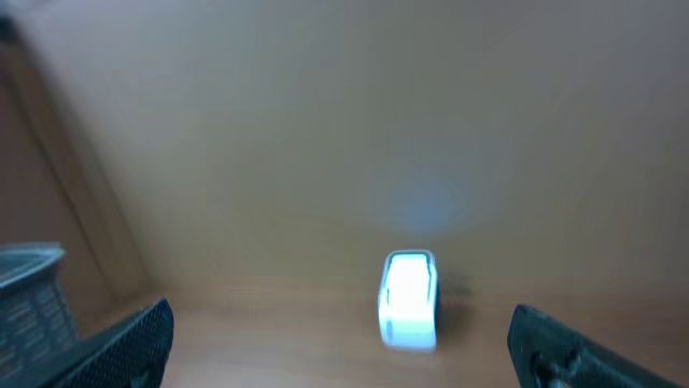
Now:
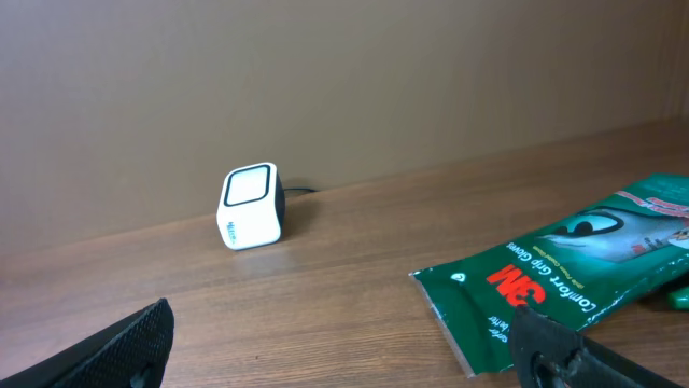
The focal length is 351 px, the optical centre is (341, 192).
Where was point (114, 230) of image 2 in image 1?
[285, 286]
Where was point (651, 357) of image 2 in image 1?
out of view
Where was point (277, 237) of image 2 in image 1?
[432, 349]
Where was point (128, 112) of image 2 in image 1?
[314, 199]
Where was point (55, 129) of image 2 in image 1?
[259, 204]
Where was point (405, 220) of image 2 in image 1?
hidden
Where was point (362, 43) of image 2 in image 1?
[542, 167]
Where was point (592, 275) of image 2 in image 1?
out of view
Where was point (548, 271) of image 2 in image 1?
out of view
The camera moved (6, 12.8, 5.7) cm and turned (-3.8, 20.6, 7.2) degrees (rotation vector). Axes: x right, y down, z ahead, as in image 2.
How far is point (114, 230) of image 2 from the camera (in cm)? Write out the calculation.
Match in image 1: (285, 286)
Lens distortion: small
With the camera's turn undone = (285, 286) rotated by (3.8, -20.6, -7.2) degrees = (157, 287)
Disparity in y = 287 - 230 = 57 px
Pixels from centre = 287 - 192 = 95 px
Depth = (focal length × move down - pixels from centre × move ahead) / disparity = (351 × 12.8 - 95 × 5.7) / 57 = (4492.8 - 541.5) / 57 = 3951.3 / 57 = 69.3 cm
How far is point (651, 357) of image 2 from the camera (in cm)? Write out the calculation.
Match in image 1: out of view, so can't triangulate
Depth by eye ≈ 24.9 cm
